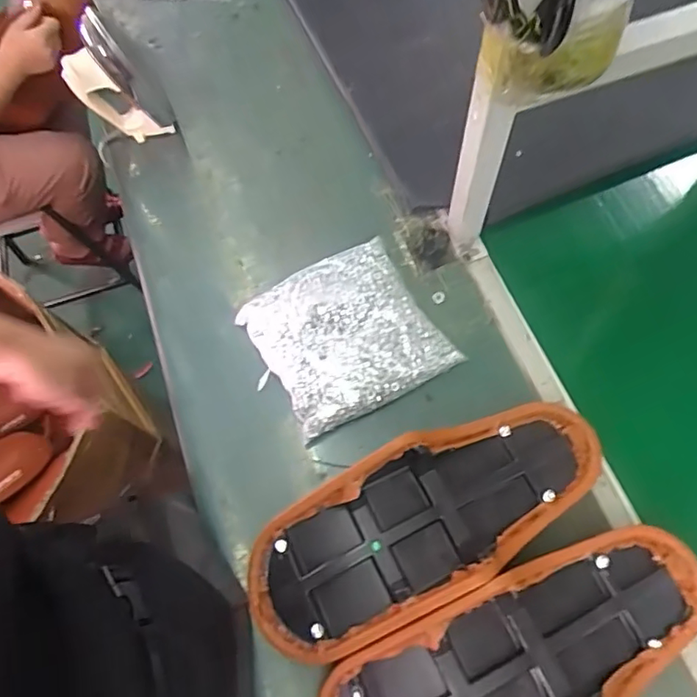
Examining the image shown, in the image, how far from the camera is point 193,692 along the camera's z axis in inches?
16.41

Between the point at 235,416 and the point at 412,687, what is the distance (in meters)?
0.413

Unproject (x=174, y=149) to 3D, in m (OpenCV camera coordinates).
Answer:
(-0.337, -0.385, 1.047)

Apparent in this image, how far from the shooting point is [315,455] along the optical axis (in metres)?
0.776

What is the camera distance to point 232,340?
0.877 metres

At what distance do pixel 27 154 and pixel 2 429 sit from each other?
0.583 meters

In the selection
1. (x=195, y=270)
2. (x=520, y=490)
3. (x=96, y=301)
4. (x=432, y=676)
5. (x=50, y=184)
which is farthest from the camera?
(x=96, y=301)

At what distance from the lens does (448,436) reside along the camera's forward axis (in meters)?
0.706

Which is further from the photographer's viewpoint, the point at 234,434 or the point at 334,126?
the point at 334,126

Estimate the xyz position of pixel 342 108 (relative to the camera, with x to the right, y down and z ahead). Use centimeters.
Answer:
(-1.1, -45.6, 102.7)

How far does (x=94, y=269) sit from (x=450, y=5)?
133.8cm

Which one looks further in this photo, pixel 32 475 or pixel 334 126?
pixel 334 126

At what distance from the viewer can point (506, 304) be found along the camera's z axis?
0.839m

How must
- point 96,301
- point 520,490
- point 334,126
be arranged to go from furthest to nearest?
point 96,301 → point 334,126 → point 520,490

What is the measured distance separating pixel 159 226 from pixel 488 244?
0.582 metres

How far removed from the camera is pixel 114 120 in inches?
38.24

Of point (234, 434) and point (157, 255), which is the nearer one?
point (234, 434)

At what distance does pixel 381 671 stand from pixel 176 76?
3.577 feet

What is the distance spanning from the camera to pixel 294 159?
100.5 cm

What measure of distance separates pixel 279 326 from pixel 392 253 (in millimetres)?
234

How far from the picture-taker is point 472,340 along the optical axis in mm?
838

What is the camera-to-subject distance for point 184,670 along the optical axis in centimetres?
41.2

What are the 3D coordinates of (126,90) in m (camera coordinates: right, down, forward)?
(-0.376, -0.436, 0.911)
